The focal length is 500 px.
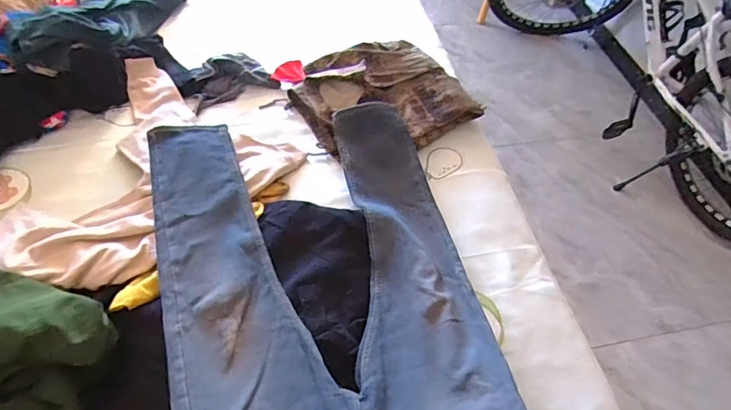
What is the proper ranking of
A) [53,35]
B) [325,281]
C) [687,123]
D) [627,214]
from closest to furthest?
[325,281] → [53,35] → [687,123] → [627,214]

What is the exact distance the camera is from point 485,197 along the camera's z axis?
1.11 m

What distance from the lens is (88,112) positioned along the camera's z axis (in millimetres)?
1188

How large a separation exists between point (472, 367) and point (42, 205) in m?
0.91

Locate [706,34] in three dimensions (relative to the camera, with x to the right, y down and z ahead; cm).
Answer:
(105.6, -53.0, 154.3)

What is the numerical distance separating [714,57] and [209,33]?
5.005 feet

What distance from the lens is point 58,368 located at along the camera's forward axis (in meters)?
0.75

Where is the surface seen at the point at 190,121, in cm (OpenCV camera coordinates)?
(-40.4, -19.5, 115.3)

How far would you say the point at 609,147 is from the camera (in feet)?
6.93

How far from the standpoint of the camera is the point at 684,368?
1.45m

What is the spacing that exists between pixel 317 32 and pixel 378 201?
730 millimetres

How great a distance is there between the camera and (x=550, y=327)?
930 millimetres

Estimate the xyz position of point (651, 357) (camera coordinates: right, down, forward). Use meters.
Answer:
(0.833, 0.446, 1.453)

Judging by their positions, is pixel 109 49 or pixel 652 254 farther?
pixel 652 254

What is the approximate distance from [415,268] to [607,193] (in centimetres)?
129.0

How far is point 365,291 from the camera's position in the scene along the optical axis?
93.3 cm

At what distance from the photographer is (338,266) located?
3.083ft

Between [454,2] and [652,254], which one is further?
[454,2]

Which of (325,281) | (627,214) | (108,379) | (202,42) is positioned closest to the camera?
(108,379)

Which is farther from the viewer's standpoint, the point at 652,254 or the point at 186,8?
the point at 652,254

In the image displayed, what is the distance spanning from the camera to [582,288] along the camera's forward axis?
5.219 feet

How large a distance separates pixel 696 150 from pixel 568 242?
1.751ft

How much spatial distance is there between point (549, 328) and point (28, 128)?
3.940ft
